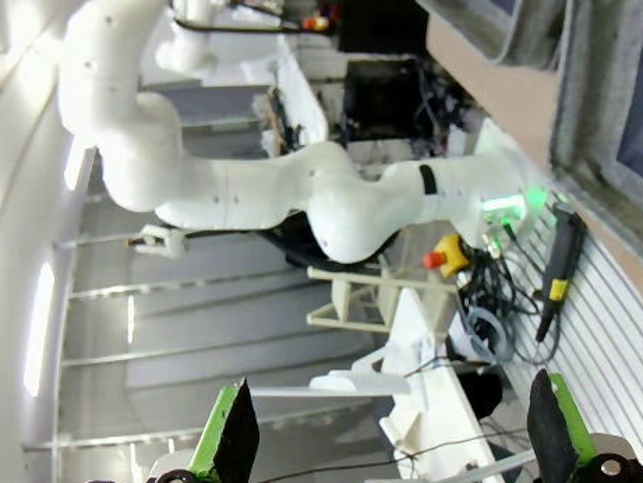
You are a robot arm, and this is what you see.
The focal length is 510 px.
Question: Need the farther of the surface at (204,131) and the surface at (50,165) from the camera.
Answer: surface at (204,131)

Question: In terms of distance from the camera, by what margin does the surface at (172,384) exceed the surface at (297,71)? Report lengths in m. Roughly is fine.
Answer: 0.4

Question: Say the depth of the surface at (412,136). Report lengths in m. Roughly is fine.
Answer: 2.9

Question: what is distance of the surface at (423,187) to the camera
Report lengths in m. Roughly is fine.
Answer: 0.8

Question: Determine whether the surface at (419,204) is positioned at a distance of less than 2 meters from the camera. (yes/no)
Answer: yes

